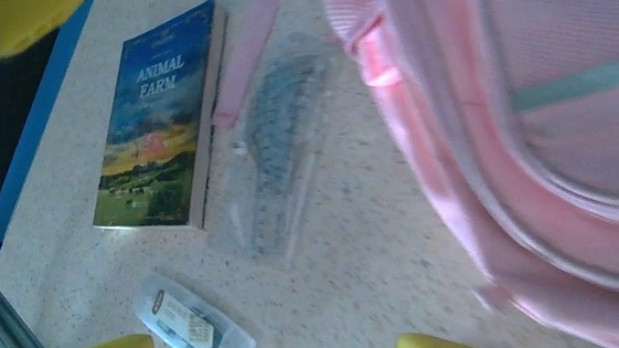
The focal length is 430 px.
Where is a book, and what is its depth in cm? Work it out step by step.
Position in the image: (158, 119)
Endpoints: (147, 226), (172, 19)
Size in the image = √((172 - 147)² + (226 - 19)²) = 209 px
Actual size ≈ 20.7 cm
Distance from the camera = focal length · actual size / size in the image = 430 · 20.7 / 209 = 42.6 cm
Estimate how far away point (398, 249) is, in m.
0.269
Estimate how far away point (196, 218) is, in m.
0.363
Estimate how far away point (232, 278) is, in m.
0.342
